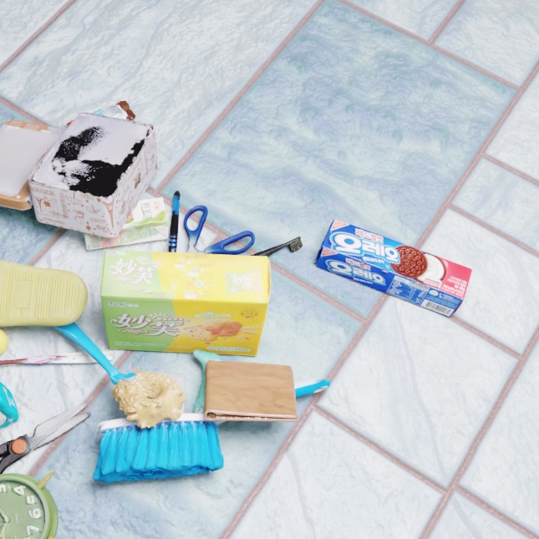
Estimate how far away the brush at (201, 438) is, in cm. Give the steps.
Opposite edges: (99, 431), (329, 386)
True size across the view ≈ 29.5 cm
Size in pixels = √((329 - 99)² + (431 - 386)²) = 234 px
Focal length ≈ 770 px
Distance from the camera = focal length · true size / size in pixels = 770 · 29.5 / 234 = 97.1 cm
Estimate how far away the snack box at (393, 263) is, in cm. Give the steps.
Opposite edges: (323, 241), (465, 294)
True size across the view ≈ 21.5 cm
Size in pixels = √((465 - 323)² + (294 - 241)²) = 152 px
Distance from the camera = focal length · true size / size in pixels = 770 · 21.5 / 152 = 108.9 cm
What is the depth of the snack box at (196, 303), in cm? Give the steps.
Opposite edges: (100, 297), (268, 306)
True size across the view ≈ 21.9 cm
Size in pixels = √((268 - 100)² + (306 - 297)²) = 168 px
Distance from the camera = focal length · true size / size in pixels = 770 · 21.9 / 168 = 100.4 cm
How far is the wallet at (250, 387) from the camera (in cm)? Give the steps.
Opposite edges: (204, 390), (295, 390)
True size across the view ≈ 11.3 cm
Size in pixels = 295 - 204 = 91 px
Distance from the camera = focal length · true size / size in pixels = 770 · 11.3 / 91 = 95.6 cm
